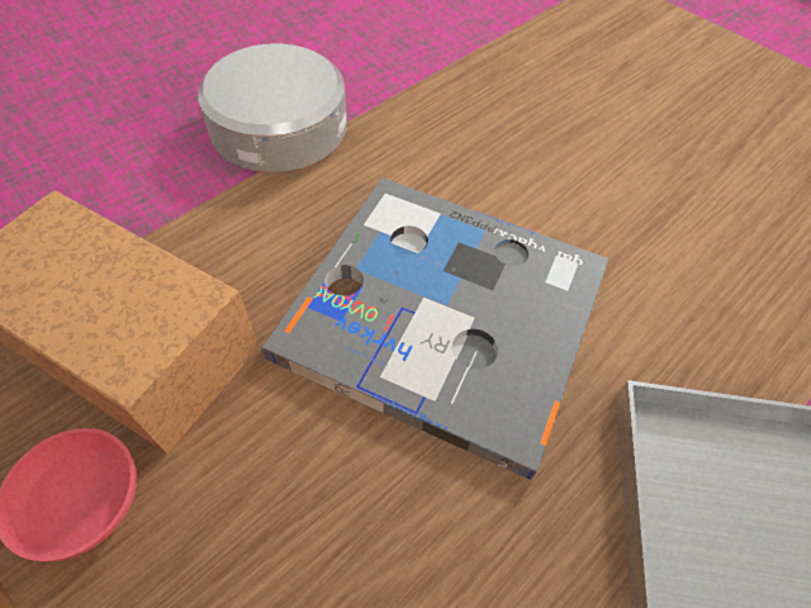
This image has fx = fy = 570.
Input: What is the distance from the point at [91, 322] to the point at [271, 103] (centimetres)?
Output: 16 cm
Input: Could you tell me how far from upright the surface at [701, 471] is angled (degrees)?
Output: 90 degrees
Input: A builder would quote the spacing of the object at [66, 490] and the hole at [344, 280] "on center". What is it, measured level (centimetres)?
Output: 15 cm
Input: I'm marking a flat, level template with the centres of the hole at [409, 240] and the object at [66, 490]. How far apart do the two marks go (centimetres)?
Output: 19 cm
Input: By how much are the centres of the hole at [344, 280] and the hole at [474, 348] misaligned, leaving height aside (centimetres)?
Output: 7 cm
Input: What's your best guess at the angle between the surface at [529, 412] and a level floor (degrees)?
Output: 0 degrees
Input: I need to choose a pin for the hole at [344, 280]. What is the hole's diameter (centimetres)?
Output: 2 cm
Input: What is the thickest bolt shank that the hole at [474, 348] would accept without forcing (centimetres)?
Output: 2 cm
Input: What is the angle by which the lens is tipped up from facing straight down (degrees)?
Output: 34 degrees
